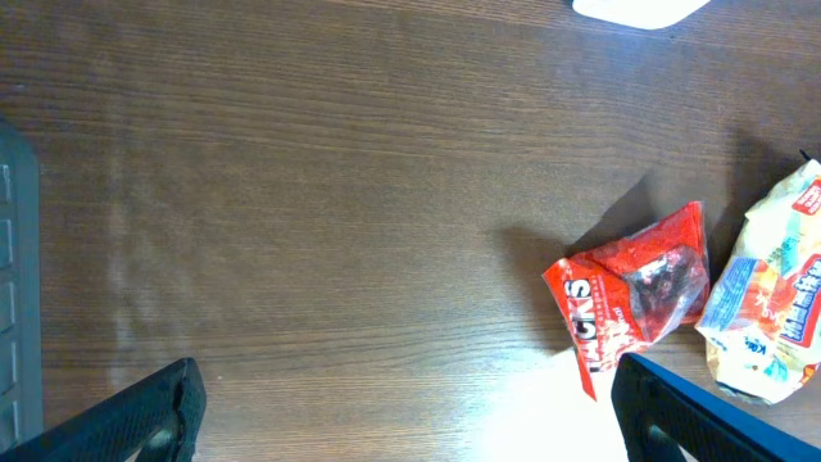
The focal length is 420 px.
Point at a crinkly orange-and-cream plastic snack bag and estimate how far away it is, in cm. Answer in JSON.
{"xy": [757, 325], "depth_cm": 32.1}
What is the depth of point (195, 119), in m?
0.29
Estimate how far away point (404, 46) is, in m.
0.31
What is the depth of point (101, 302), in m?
0.29
